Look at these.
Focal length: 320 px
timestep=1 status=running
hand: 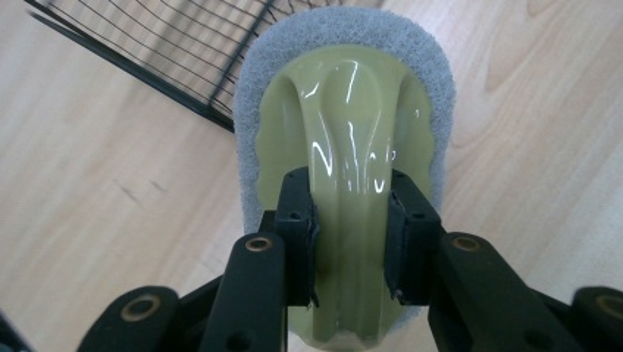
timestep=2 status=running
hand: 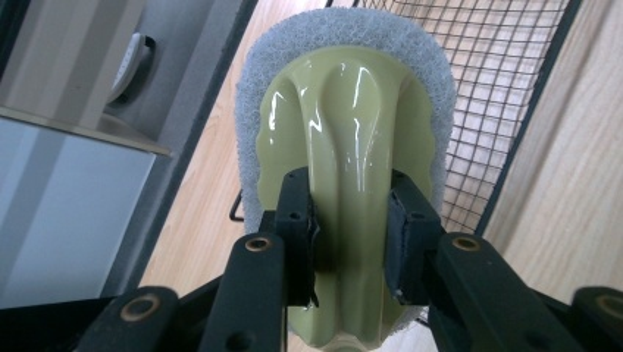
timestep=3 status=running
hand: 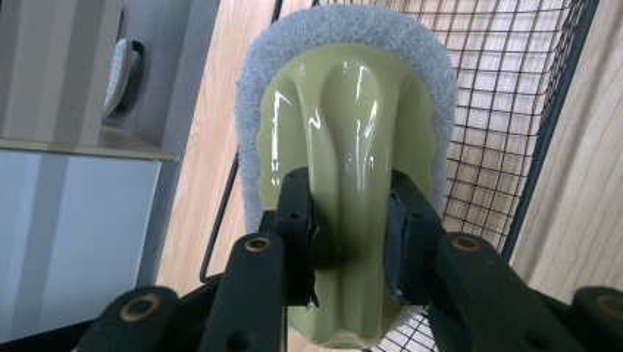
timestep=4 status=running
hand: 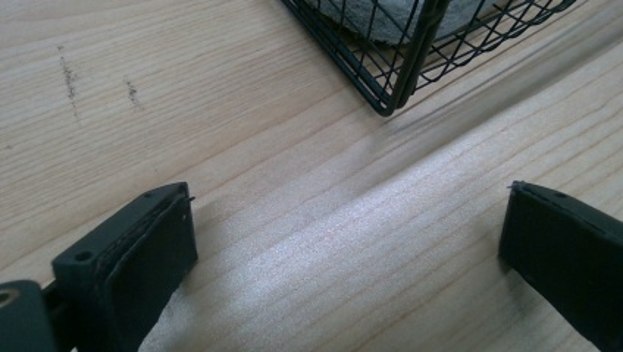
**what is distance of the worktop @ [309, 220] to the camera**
The camera is separated from the worktop @ [309, 220] by 10.3 cm.

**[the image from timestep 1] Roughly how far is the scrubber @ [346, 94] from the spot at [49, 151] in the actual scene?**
The estimated distance from the spot at [49, 151] to the scrubber @ [346, 94] is 31.9 cm.

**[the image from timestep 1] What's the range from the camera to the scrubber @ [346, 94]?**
The distance between the lens and the scrubber @ [346, 94] is 8.6 cm.

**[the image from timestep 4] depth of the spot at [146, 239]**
The spot at [146, 239] sits 6.6 cm from the camera.

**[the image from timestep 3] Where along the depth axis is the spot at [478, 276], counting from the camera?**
Measured from the camera, the spot at [478, 276] is 6.0 cm away.

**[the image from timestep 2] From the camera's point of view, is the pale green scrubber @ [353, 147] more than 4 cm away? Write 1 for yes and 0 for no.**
1

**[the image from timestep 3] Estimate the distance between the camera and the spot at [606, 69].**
The camera is separated from the spot at [606, 69] by 18.3 cm.

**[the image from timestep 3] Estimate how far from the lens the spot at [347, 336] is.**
The camera's distance to the spot at [347, 336] comes out to 9.4 cm.

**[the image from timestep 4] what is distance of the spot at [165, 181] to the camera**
Seen from the camera, the spot at [165, 181] lies at a depth of 10.9 cm.

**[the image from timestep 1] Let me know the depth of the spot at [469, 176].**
The depth at the spot at [469, 176] is 20.0 cm.

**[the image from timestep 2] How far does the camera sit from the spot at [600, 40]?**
The spot at [600, 40] lies at roughly 23.0 cm from the camera.

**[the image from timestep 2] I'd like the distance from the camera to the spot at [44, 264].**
The spot at [44, 264] is at a depth of 119.5 cm.

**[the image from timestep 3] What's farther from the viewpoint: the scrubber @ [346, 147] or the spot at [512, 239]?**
Looking at the scrubber @ [346, 147] and the spot at [512, 239], the one further back is the spot at [512, 239].

